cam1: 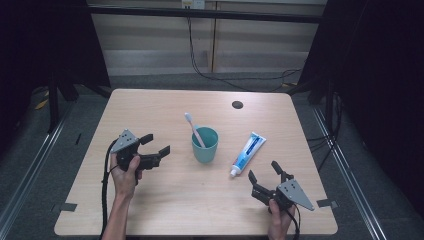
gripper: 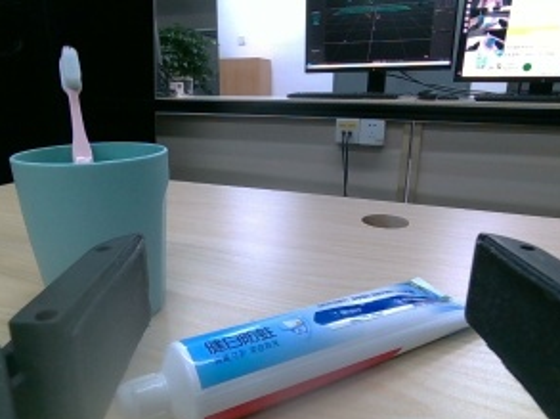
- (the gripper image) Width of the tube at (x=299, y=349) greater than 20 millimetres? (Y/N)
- Y
